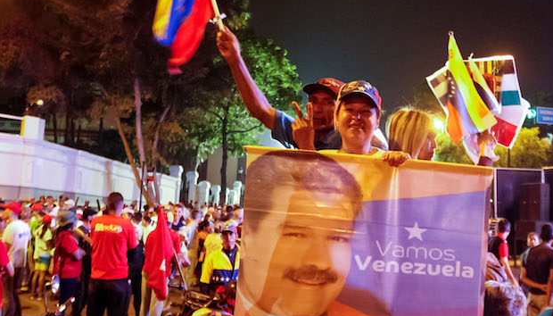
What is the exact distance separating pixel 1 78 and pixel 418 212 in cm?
3325

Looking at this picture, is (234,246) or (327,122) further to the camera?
(234,246)

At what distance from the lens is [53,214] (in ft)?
59.1

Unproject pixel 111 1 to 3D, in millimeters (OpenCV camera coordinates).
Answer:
(-7042, -6798, 28278)

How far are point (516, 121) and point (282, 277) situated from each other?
4574 millimetres

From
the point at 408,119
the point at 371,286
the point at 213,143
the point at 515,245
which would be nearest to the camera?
the point at 371,286

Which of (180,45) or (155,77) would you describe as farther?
(155,77)

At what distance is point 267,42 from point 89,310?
2894cm

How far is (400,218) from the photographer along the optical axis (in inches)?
85.3

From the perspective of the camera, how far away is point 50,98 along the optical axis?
1246 inches

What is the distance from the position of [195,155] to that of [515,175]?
127 ft

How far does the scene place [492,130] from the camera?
5.85m

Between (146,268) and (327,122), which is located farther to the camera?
(146,268)

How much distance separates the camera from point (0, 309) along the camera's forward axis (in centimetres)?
877

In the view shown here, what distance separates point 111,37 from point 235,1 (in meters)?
6.08

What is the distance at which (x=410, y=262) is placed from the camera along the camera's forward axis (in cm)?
216

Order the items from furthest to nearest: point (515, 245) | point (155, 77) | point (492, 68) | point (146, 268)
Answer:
1. point (155, 77)
2. point (515, 245)
3. point (146, 268)
4. point (492, 68)

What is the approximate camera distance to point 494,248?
415 inches

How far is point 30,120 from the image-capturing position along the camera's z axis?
3108 cm

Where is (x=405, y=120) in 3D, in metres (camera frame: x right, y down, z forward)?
(0.66, -0.19, 3.20)

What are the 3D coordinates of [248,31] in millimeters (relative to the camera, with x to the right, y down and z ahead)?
(-1484, -6842, 34509)

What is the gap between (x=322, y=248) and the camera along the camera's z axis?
218 centimetres

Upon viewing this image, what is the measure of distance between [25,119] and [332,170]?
3109 centimetres
